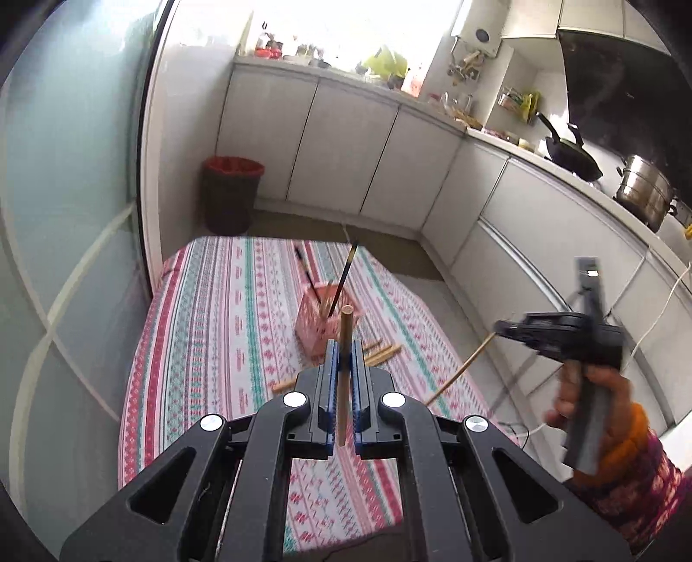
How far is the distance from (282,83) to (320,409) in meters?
1.233

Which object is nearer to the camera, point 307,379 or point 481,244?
point 307,379

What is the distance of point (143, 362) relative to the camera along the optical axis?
29.9 centimetres

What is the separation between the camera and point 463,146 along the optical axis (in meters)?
1.154

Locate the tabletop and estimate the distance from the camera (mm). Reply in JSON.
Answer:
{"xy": [206, 302], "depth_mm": 438}

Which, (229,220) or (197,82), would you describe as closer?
(197,82)

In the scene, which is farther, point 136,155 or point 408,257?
point 408,257

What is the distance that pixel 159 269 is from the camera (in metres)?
0.442

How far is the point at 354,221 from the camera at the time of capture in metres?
1.408

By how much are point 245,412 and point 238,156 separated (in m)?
1.129

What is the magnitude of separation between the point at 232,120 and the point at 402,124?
0.786 m

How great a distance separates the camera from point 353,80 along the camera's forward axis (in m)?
0.916

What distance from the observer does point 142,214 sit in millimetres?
318

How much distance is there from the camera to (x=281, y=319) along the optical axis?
0.469 meters

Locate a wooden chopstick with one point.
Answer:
[344, 376]

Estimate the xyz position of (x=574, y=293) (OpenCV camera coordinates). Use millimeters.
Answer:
(711, 28, 602)

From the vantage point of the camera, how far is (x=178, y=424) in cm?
26.2

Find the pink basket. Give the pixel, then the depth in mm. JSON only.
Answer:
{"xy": [321, 330], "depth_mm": 382}

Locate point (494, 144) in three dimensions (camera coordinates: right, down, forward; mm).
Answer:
(659, -620, 929)

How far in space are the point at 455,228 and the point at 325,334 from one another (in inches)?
41.82
